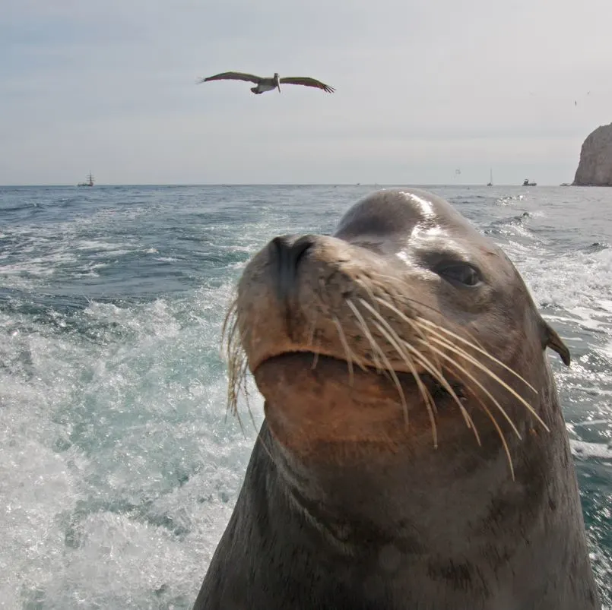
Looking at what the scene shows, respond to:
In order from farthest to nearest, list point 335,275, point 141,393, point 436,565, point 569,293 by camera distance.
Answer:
point 569,293, point 141,393, point 436,565, point 335,275

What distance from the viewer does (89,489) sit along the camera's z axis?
13.6ft

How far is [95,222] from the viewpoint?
21438 mm

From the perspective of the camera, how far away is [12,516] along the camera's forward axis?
3803mm

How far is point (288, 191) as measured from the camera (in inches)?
2835

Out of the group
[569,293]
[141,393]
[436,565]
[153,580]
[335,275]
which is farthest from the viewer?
[569,293]

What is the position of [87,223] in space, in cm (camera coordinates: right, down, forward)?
(-711, -264, 2086)

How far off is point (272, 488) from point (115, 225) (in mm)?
19570

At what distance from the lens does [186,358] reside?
6438mm

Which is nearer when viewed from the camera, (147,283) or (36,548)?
(36,548)

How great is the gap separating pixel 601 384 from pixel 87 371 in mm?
4719

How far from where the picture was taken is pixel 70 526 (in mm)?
3736

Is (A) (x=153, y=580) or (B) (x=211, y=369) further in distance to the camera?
(B) (x=211, y=369)

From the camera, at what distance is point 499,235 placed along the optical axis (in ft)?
55.0

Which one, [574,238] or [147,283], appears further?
[574,238]

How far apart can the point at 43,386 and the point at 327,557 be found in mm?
4530

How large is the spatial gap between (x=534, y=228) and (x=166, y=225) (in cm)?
1141

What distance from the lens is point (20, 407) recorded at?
5199 mm

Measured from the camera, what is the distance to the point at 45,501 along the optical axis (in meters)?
3.98

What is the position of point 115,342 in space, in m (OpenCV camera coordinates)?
(-2.03, 0.40, 6.88)

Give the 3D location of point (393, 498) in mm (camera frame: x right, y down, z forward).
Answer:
(228, 505, 1674)

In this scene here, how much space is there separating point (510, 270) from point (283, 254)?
0.95m

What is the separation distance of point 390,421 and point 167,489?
2.94 metres
